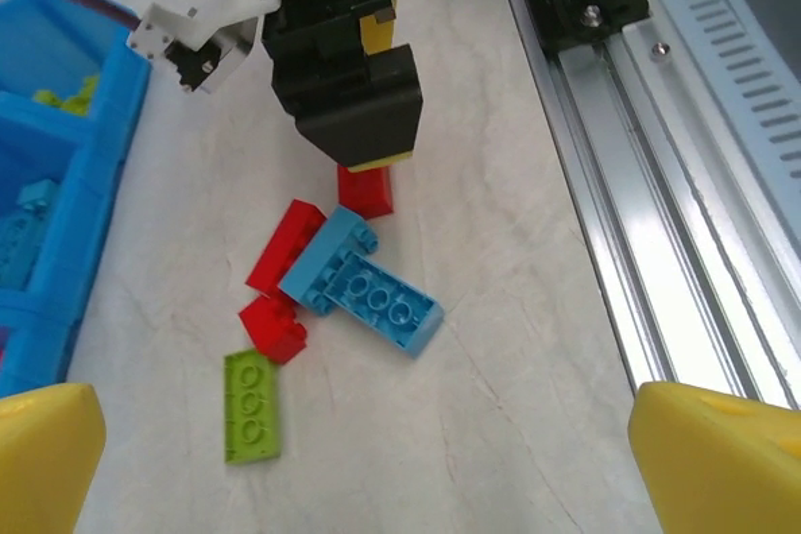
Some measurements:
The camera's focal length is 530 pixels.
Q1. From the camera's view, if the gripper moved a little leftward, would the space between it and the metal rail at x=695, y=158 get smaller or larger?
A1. Larger

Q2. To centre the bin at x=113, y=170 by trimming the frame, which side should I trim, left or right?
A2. Right

